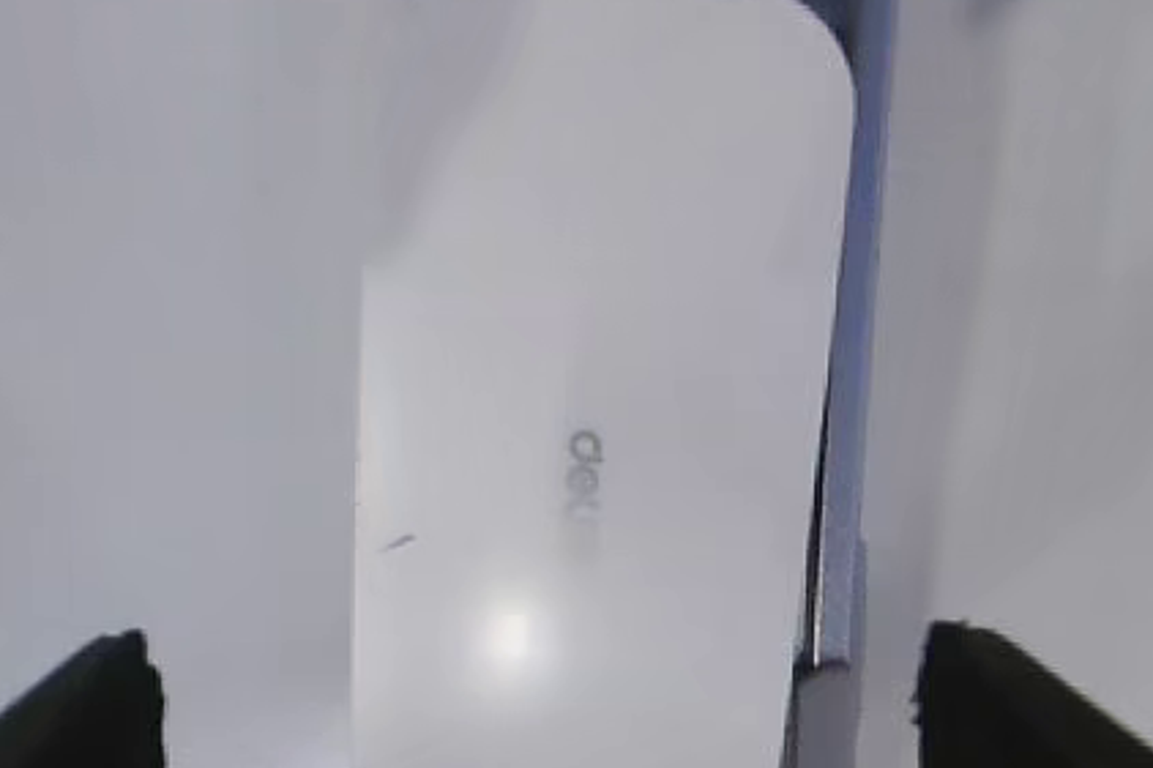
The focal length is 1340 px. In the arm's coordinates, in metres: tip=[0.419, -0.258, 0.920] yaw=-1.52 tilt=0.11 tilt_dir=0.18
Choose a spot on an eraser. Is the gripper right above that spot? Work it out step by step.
Eraser: pixel (583, 416)
Spot straight below the gripper: (531, 486)
Gap right in the image ~ 0.007 m
Gap up in the image ~ 0.010 m
Image right, in the arm's axes = (cos(yaw), sin(yaw)) = (cos(-1.52), sin(-1.52)) = (0.051, -0.999)
Image up, in the arm's axes = (-sin(yaw), cos(yaw)) = (0.999, 0.051)
Move = gap right * image right + gap up * image up = 0.007 * (0.051, -0.999) + 0.010 * (0.999, 0.051) = (0.010, -0.006) m
Goal = tip + move = (0.419, -0.258) + (0.010, -0.006) = (0.429, -0.264) m
Distance to move = sqrt(0.010**2 + (-0.006)**2) = 0.012 m
Lined up (within 0.02 m)? 0.012 < 0.02, so yes
